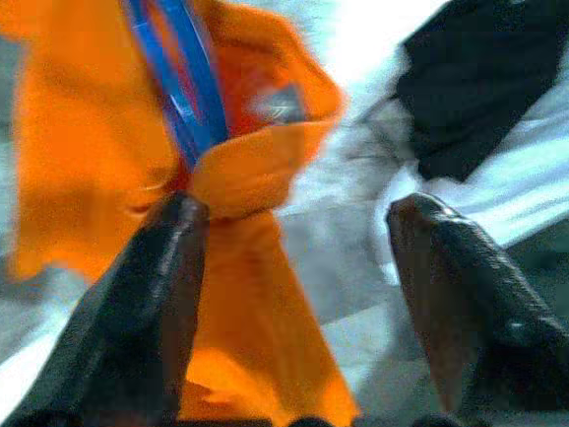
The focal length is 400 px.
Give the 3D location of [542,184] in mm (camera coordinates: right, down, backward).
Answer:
(439, -49, -686)

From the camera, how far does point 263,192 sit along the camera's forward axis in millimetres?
114

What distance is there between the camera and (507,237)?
29.30 inches

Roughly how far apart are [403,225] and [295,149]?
0.125 feet

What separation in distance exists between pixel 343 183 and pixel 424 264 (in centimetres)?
112.9

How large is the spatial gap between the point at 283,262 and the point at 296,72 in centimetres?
6.9

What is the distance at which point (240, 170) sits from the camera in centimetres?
10.9

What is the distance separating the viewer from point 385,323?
1074 mm

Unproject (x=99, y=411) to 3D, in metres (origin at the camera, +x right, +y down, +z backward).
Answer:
(-0.029, 0.031, -0.062)

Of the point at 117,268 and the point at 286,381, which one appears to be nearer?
the point at 117,268

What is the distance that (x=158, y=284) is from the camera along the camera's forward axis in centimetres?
6.4

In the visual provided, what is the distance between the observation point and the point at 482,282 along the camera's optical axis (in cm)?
6.6

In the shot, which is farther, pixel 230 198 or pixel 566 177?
pixel 566 177

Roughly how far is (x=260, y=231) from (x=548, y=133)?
76.5cm

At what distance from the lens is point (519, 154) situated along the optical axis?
2.377 feet

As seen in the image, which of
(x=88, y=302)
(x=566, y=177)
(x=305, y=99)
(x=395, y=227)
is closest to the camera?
(x=88, y=302)

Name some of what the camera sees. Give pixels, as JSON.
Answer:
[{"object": "hanger", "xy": [179, 78]}]

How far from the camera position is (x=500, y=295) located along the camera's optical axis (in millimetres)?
63
